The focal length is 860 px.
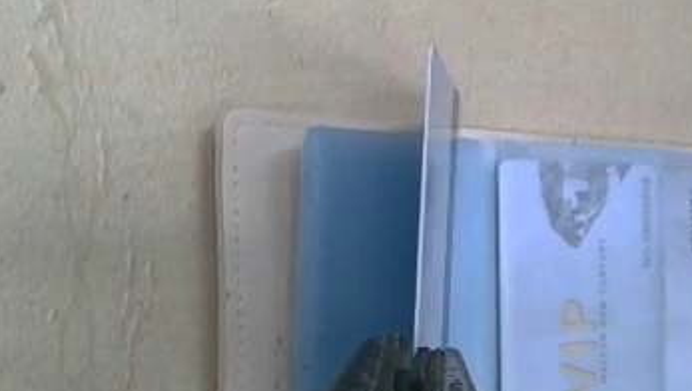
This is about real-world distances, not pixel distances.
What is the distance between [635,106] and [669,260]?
0.153ft

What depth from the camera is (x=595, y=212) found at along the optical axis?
0.222m

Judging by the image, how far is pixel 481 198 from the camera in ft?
0.683

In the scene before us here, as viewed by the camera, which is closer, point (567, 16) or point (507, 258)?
point (507, 258)

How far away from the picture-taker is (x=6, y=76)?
168 mm

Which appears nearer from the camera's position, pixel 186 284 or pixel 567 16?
pixel 186 284

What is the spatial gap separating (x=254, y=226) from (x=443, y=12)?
0.073 m

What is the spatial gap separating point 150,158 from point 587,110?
0.122 meters

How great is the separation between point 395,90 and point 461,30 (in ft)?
0.085

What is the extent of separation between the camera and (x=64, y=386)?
0.170 metres

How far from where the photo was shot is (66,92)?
0.568ft

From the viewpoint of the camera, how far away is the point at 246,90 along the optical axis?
190 mm

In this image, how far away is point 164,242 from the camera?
180 mm

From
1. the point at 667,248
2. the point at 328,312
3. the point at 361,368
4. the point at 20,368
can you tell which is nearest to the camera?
the point at 361,368

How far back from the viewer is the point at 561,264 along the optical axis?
217mm

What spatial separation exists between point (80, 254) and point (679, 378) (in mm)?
162

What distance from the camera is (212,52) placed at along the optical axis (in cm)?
18.7

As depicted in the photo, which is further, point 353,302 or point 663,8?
point 663,8

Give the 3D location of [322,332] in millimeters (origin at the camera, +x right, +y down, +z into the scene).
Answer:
(-5, 30, 192)

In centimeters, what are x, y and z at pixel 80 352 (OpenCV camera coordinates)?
(-5.0, 3.0, 17.2)

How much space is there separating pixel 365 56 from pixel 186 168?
0.166ft

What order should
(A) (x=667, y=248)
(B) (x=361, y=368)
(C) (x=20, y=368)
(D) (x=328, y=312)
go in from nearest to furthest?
(B) (x=361, y=368)
(C) (x=20, y=368)
(D) (x=328, y=312)
(A) (x=667, y=248)

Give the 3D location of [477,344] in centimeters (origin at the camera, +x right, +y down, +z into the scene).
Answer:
(3.2, 3.6, 20.6)
